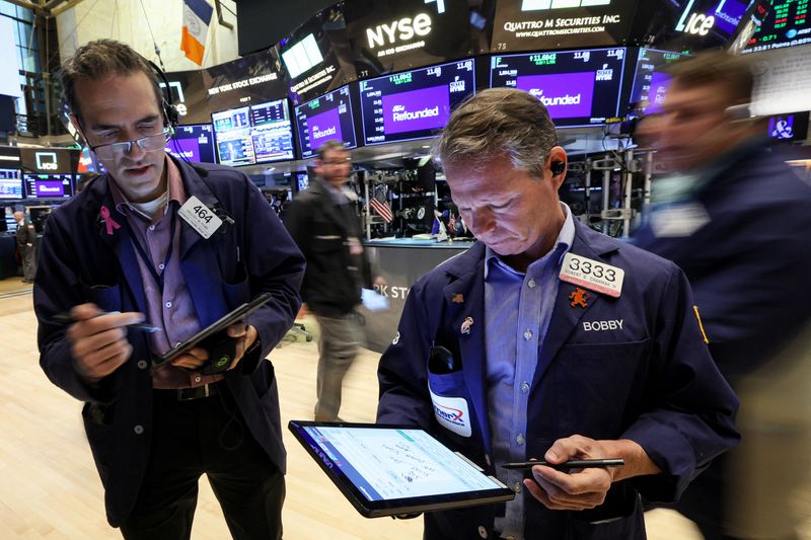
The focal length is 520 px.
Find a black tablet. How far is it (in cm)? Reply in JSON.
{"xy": [395, 469], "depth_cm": 63.1}
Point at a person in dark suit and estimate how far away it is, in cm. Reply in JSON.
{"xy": [179, 291], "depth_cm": 94.3}
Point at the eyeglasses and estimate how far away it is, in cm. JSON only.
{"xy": [128, 145], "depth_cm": 88.7}
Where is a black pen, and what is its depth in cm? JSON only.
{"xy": [568, 464], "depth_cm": 60.8}
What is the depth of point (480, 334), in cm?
75.9
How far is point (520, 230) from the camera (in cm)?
73.1
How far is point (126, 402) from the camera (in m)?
0.903
